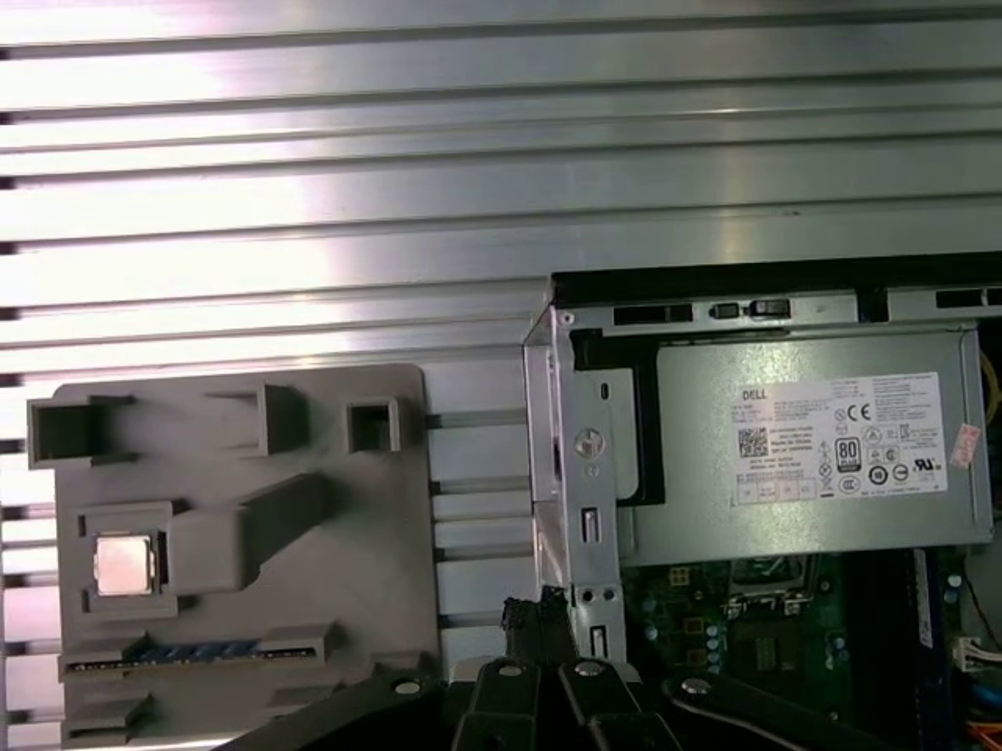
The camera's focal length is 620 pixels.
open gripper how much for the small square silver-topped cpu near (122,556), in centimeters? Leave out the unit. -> 3.3
